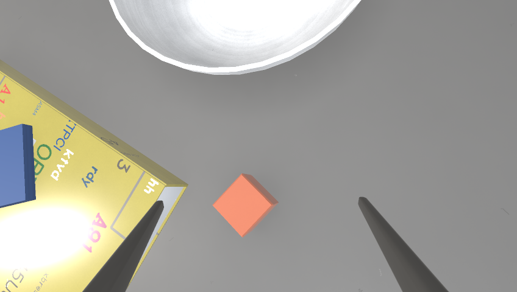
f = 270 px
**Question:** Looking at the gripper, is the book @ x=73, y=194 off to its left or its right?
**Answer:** left

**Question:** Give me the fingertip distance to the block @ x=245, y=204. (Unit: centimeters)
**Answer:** 3.4 cm

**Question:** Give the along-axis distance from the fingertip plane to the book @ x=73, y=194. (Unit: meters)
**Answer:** 0.045 m

